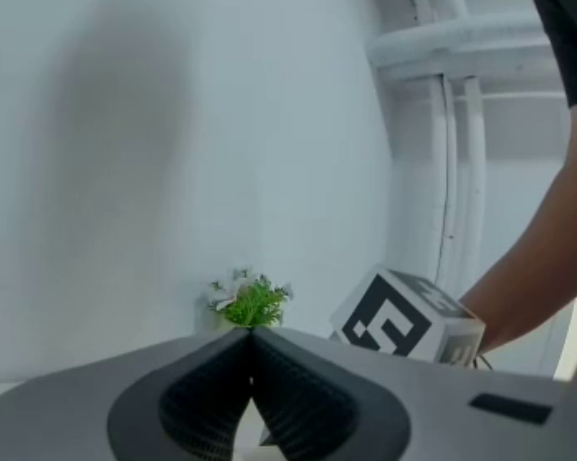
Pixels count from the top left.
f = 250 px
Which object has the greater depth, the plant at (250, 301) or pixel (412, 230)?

Pixel (412, 230).

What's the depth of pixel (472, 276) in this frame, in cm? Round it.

115 cm.

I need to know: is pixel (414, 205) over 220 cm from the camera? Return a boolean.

False

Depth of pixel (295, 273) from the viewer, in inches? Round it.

29 in.

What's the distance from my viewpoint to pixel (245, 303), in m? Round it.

0.50 m.

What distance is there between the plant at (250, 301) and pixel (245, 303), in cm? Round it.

1 cm.

